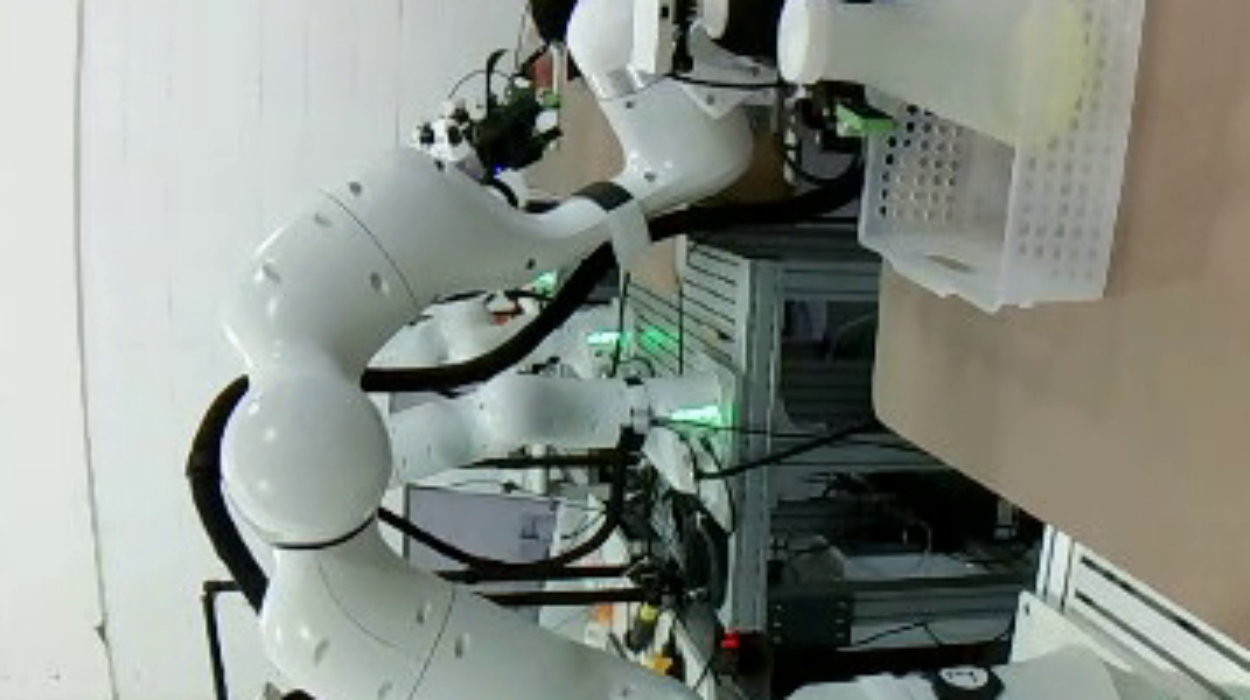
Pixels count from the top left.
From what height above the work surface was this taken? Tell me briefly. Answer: The camera is 0.411 m above the work surface.
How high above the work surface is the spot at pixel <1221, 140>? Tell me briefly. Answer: The spot at pixel <1221, 140> is 0.000 m above the work surface.
